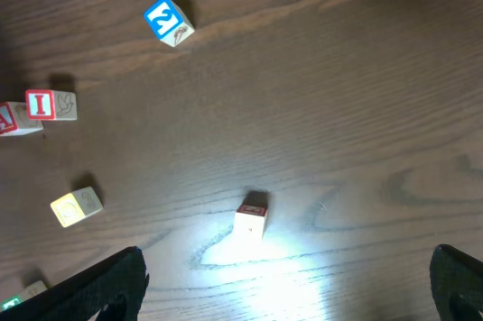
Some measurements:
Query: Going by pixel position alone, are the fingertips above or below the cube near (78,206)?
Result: Below
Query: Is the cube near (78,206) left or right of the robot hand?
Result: Left
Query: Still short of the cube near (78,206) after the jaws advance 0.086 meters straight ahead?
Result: Yes
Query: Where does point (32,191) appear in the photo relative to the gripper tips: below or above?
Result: Above
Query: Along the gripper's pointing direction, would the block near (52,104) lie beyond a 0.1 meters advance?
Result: Yes
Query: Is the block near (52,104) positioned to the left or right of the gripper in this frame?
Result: Left
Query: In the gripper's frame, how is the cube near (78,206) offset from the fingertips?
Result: 0.218 meters to the left / 0.100 meters down / 0.187 meters forward
